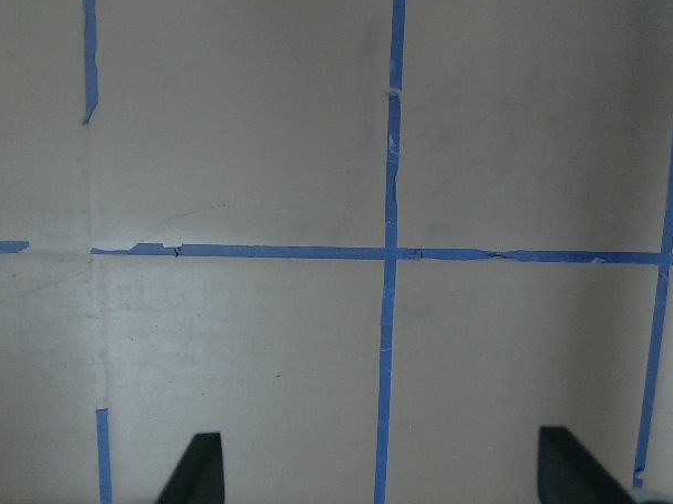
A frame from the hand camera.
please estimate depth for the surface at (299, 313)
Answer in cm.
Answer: 44.5
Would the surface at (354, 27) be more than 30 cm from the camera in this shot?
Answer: yes
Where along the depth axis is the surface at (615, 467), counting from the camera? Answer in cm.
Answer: 47.1
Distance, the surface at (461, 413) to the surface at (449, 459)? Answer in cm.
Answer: 4.6
